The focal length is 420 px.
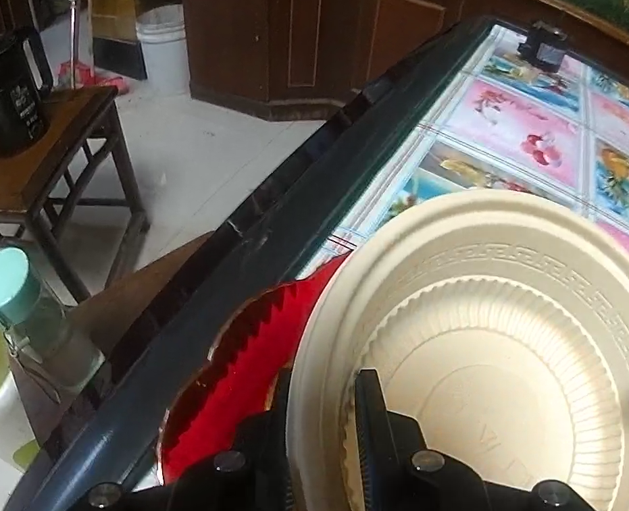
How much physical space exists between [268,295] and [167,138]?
1.514 meters

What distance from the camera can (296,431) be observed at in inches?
3.42

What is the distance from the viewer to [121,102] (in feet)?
5.450

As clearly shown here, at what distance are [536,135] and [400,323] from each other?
0.301 m

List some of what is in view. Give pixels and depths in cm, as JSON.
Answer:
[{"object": "cream-coloured round plastic bowl", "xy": [520, 330], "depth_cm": 14.3}]

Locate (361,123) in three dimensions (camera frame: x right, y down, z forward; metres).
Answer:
(0.037, -0.104, 0.315)

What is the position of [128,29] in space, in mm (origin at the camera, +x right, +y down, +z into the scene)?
(-884, -1074, 1619)

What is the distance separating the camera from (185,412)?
0.131m

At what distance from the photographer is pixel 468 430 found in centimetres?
12.9

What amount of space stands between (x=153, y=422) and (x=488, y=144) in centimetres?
31.1

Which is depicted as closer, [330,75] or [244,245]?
[244,245]

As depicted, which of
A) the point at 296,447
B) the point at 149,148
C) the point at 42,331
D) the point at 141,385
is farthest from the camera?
the point at 149,148

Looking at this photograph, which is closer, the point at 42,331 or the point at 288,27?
the point at 42,331

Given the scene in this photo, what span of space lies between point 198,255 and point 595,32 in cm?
126.7

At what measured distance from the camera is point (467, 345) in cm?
14.1

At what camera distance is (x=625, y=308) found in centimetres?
12.2

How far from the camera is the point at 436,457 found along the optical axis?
0.073 meters

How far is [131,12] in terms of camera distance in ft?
5.065
